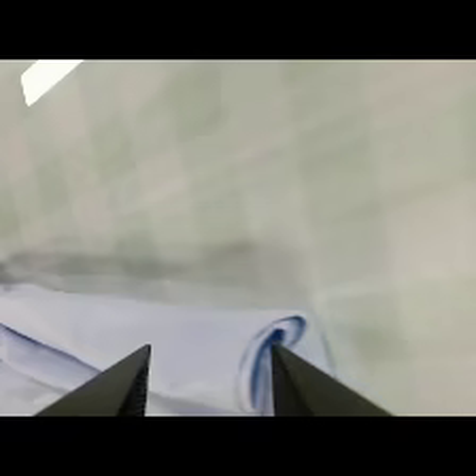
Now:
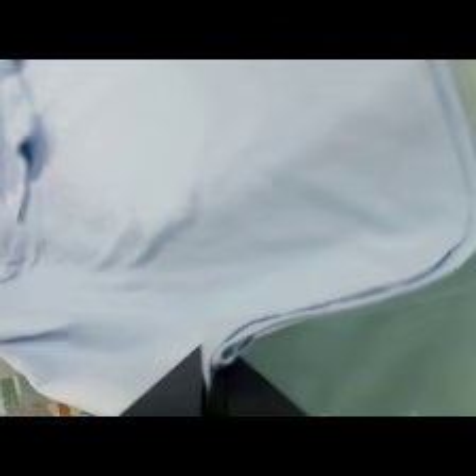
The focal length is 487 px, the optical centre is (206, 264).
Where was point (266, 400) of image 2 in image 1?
on the gripper
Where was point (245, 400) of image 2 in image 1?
on the gripper
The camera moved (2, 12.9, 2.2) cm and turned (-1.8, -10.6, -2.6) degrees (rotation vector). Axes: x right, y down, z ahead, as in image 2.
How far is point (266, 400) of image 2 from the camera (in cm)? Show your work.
Same point in image 1: it moves with the camera, so can't triangulate
Depth ~ 14.0 cm
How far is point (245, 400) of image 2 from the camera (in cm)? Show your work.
Same point in image 1: it moves with the camera, so can't triangulate
Depth ~ 14.1 cm
